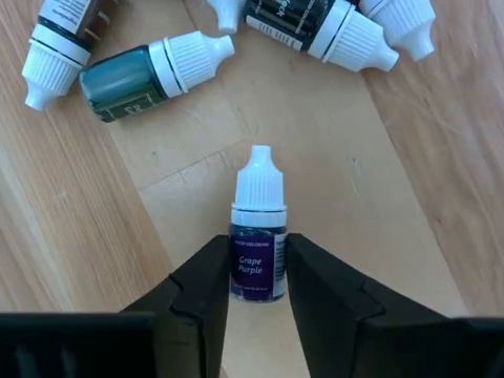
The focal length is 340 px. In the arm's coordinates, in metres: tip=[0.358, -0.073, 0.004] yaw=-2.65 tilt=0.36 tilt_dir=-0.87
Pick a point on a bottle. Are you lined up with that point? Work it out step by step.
Bottle: at (258, 232)
Spot straight below the gripper: (260, 251)
Error right in the picture ~ -0.001 m
Error up in the picture ~ 0.007 m
Picture right, in the arm's axes = (cos(yaw), sin(yaw)) = (cos(-2.65), sin(-2.65)) = (-0.882, -0.472)
Picture up, in the arm's axes = (-sin(yaw), cos(yaw)) = (0.472, -0.882)
Move = error right * picture right + error up * picture up = -0.001 * (-0.882, -0.472) + 0.007 * (0.472, -0.882) = (0.004, -0.006) m
New position = tip + move = (0.358, -0.073) + (0.004, -0.006) = (0.362, -0.079) m
Length of the move = sqrt(0.004**2 + (-0.006)**2) = 0.007 m
Lined up (within 0.02 m)? 0.007 < 0.02, so yes
